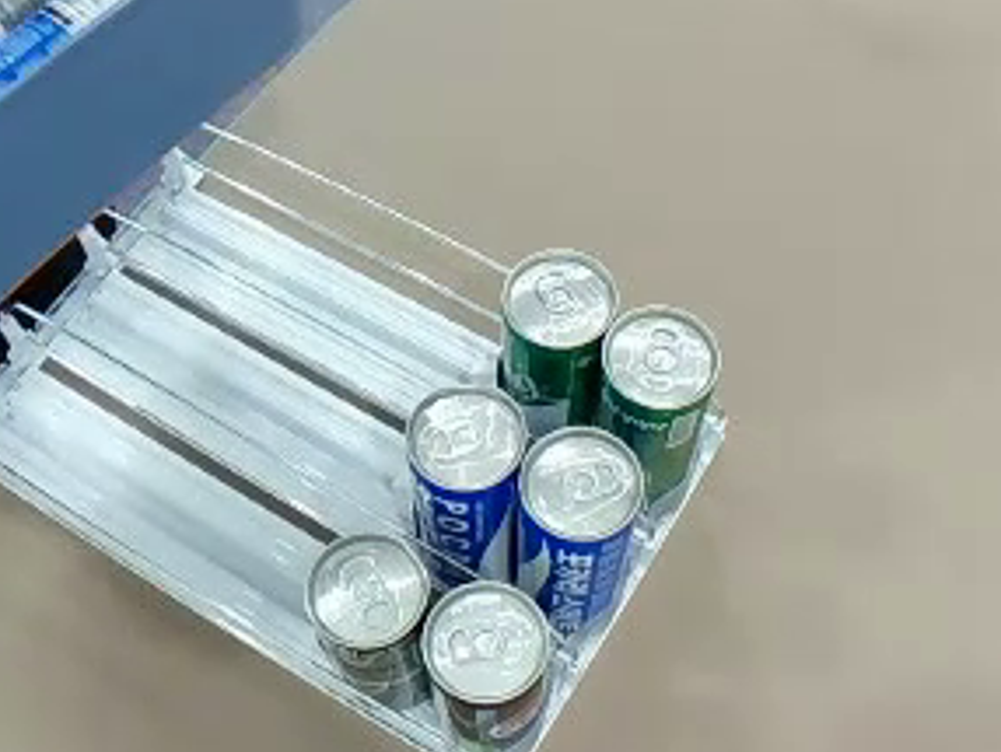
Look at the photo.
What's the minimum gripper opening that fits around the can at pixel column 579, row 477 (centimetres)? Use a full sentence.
The can at pixel column 579, row 477 is roughly 4.6 centimetres across.

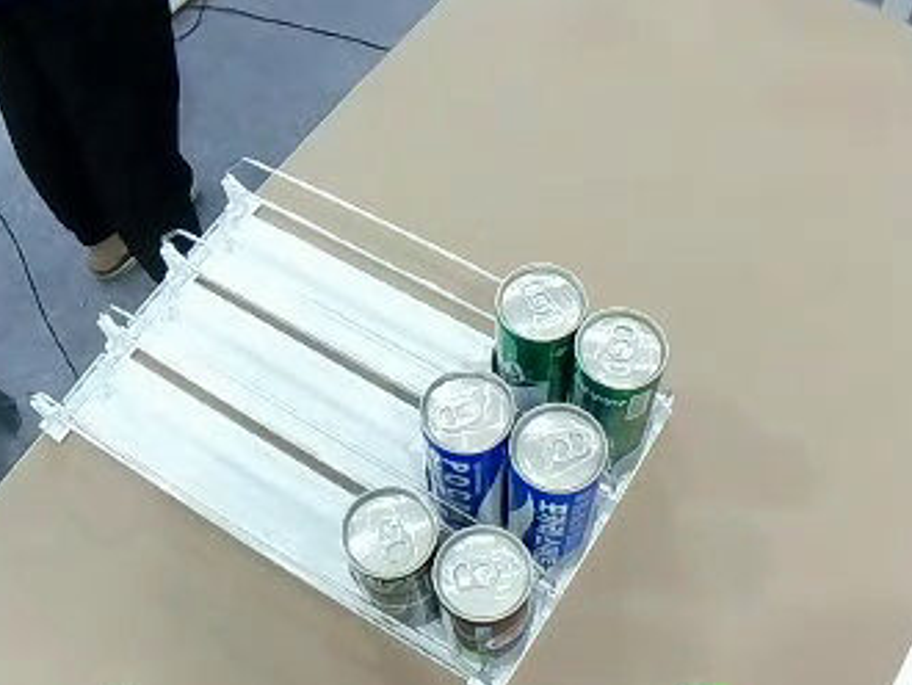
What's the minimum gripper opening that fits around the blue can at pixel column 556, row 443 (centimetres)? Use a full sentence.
The blue can at pixel column 556, row 443 is roughly 4.4 centimetres across.

